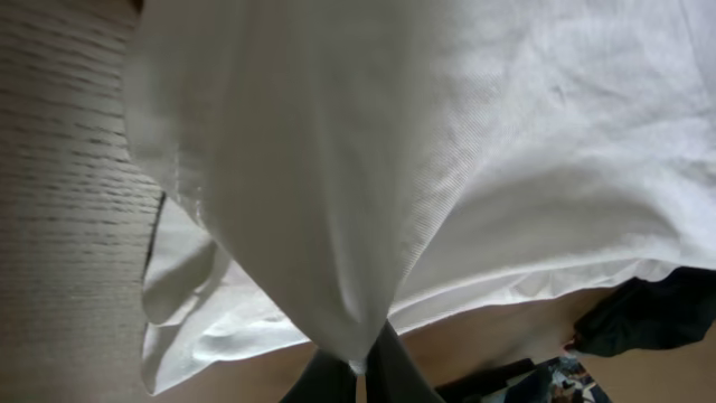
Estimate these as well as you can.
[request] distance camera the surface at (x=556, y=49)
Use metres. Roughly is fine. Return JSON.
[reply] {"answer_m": 0.14}
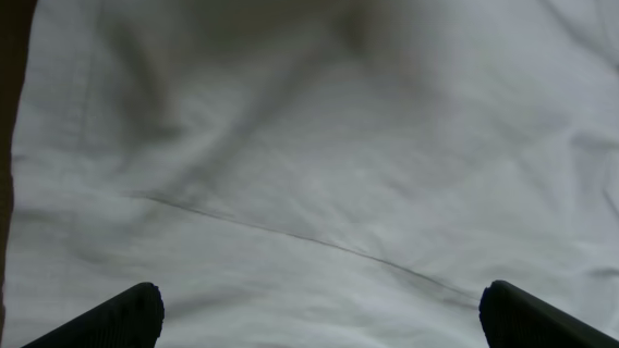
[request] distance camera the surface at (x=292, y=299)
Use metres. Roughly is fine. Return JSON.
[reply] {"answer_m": 0.18}
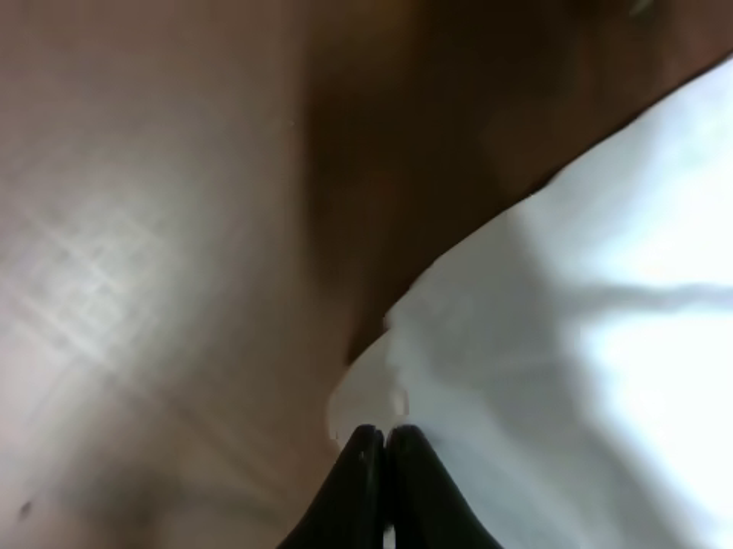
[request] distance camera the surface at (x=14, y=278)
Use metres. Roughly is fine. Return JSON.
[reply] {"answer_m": 0.15}
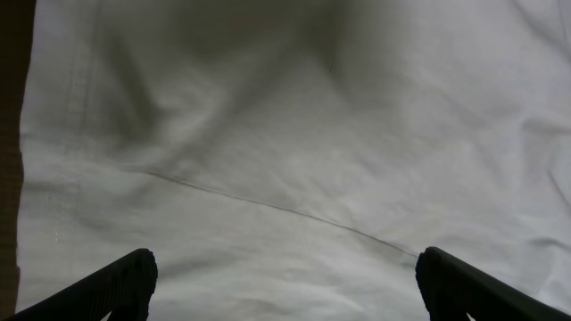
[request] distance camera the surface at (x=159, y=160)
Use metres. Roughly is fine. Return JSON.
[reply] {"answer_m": 0.14}
